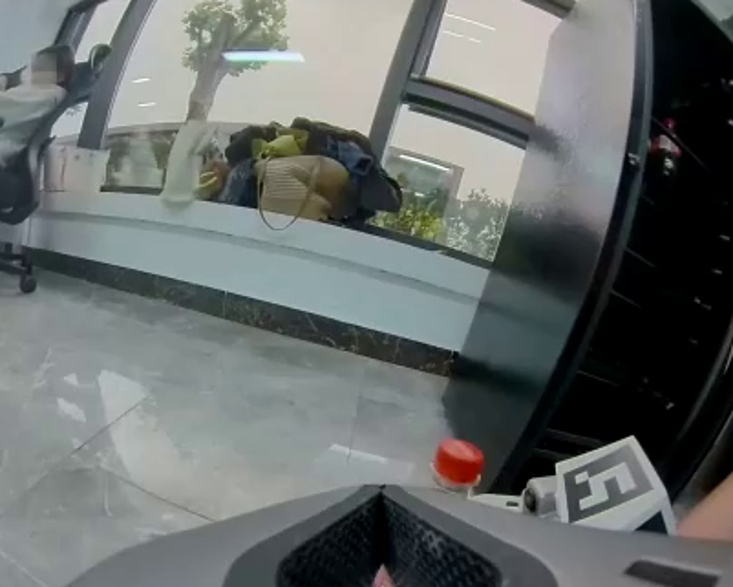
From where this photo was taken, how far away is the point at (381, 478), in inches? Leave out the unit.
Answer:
14.8
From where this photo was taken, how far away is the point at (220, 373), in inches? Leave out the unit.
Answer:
22.9
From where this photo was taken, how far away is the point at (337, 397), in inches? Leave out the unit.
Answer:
23.8
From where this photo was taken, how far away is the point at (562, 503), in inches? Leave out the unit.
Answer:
4.1
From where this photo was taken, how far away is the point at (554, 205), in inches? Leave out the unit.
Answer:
18.9
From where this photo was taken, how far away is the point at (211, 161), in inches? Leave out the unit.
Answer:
33.4
